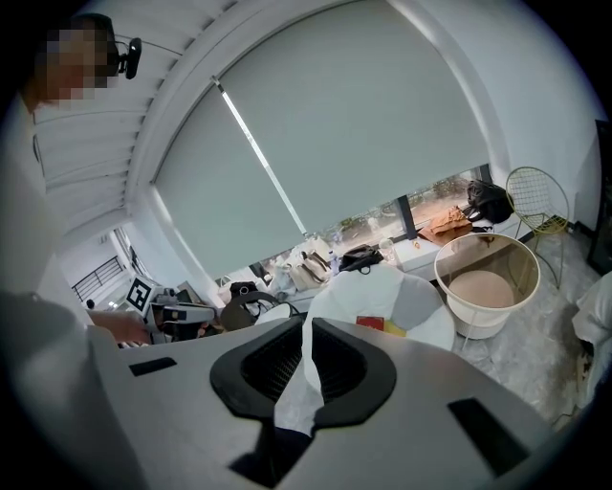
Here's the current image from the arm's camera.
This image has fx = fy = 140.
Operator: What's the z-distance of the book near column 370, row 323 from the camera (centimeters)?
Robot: The book near column 370, row 323 sits about 78.5 centimeters away.
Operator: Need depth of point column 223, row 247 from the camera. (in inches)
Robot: I'd estimate 62.1 inches.
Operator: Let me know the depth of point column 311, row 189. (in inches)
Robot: 42.0 inches or so.
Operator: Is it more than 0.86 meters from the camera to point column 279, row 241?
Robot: yes
